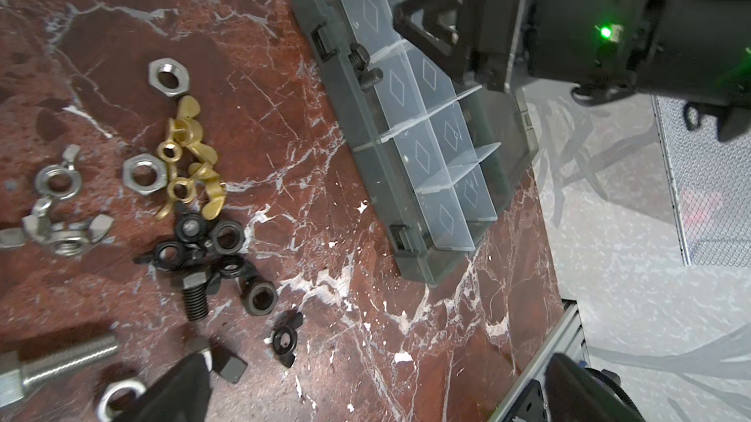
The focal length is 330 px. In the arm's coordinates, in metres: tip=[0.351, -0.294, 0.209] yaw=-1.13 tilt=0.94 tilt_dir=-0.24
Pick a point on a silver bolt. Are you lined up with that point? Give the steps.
Silver bolt: pixel (15, 380)
Where the gripper would land if lowered vertically: (203, 310)
Error right in the image ~ -0.084 m
Error up in the image ~ -0.022 m
Image right, in the arm's axes = (cos(yaw), sin(yaw)) = (cos(-1.13), sin(-1.13)) = (0.427, -0.904)
Image up, in the arm's axes = (-sin(yaw), cos(yaw)) = (0.904, 0.427)
Move = error right * image right + error up * image up = -0.084 * (0.427, -0.904) + (-0.022) * (0.904, 0.427) = (-0.056, 0.067) m
Target = tip + move = (0.351, -0.294) + (-0.056, 0.067) = (0.295, -0.227) m
Distance to move = sqrt((-0.056)**2 + 0.067**2) = 0.087 m
Lined up (within 0.02 m)? 0.087 >= 0.02, so no
